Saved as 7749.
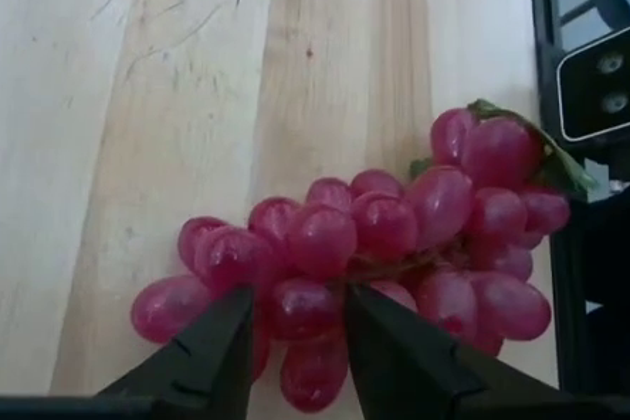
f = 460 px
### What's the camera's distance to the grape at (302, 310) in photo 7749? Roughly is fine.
105 mm

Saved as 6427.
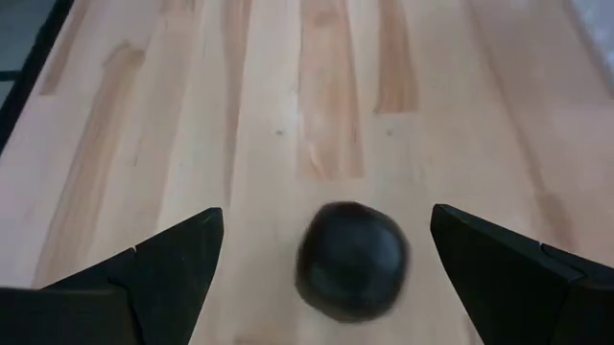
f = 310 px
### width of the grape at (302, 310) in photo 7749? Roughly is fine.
16 mm

